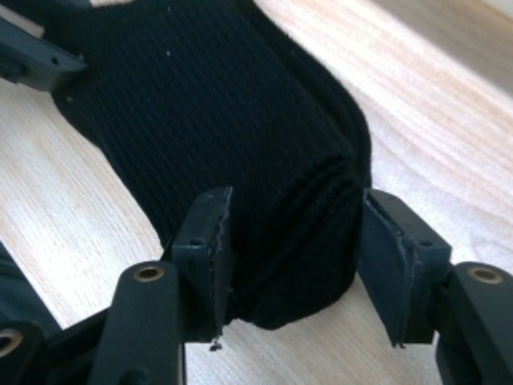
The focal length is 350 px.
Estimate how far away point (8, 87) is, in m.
0.172
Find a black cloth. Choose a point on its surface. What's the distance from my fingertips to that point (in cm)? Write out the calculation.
Where the fingertips would meet: pixel (291, 212), depth ≈ 11.2 cm
Black cloth: pixel (209, 108), depth ≈ 12.8 cm
Forward = object depth − fingertip depth = 12.8 − 11.2 = 1.6 cm
Right of the fingertips ≈ -2.9 cm
Down from the fingertips ≈ -3.7 cm
Total distance = √(forward² + right² + down²) = √(1.6² + (-2.9)² + (-3.7)²) = 5.0 cm
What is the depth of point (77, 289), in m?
0.143
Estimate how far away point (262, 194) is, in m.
0.110
